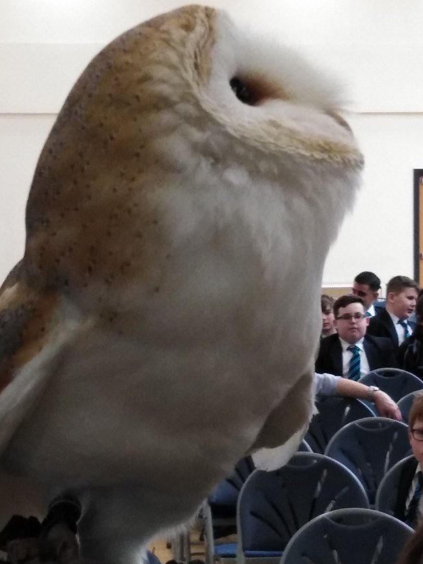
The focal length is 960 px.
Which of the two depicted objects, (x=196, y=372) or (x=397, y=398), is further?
(x=397, y=398)

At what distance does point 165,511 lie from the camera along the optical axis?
76 centimetres

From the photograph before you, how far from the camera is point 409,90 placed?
10.0m

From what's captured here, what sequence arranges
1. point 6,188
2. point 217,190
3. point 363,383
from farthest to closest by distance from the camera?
1. point 6,188
2. point 363,383
3. point 217,190

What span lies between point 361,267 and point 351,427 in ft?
22.8

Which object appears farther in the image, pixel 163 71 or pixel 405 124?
pixel 405 124

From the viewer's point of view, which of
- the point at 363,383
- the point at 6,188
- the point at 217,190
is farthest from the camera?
the point at 6,188

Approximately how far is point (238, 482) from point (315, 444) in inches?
22.6

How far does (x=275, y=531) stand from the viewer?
2.72m

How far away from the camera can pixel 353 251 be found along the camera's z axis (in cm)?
994

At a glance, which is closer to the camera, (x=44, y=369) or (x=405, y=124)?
(x=44, y=369)

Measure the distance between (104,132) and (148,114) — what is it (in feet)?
0.11

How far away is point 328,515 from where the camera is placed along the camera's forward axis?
2.09 meters

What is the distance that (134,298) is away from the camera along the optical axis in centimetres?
63

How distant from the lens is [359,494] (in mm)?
2587

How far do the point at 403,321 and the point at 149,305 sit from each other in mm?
4916

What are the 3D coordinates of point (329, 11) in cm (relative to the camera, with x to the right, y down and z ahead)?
(122, -279, 1004)

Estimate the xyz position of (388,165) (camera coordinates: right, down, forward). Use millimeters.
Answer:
(1838, -1210, 9968)

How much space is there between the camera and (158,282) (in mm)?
622

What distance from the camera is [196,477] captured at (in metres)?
0.72

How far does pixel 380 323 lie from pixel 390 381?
3.53ft

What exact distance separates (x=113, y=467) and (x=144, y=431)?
5 centimetres

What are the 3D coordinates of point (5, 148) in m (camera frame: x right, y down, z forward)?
(-2.13, -1.37, 9.96)
